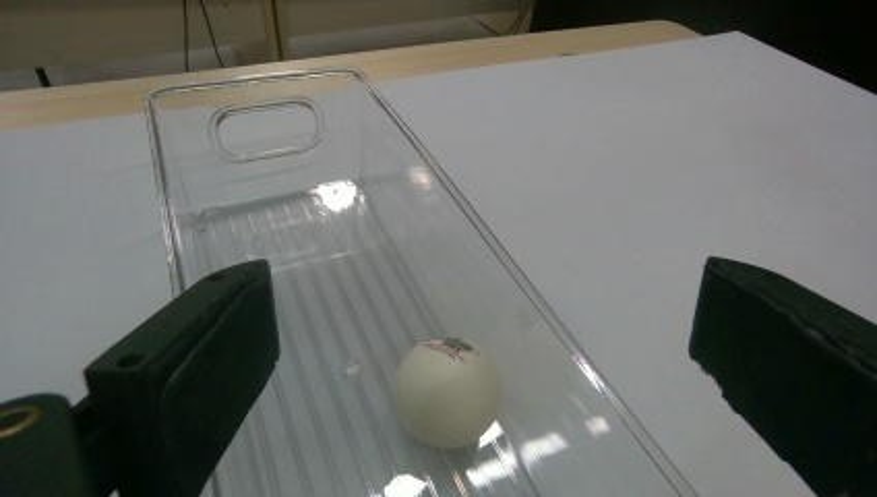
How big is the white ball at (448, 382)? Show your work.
True size: about 3.8 cm
Opposite edges: (448, 338), (448, 448)
Apparent size = 448 - 338 = 110 px
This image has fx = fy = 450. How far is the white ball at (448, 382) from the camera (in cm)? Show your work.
Distance from the camera = focal length * true size / apparent size = 450 * 3.8 / 110 = 15.5 cm
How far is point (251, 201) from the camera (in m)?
0.259
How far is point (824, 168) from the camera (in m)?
0.362
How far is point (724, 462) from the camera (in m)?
0.187
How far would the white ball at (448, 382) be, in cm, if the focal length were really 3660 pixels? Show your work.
Distance from the camera = focal length * true size / apparent size = 3660 * 3.8 / 110 = 126.4 cm
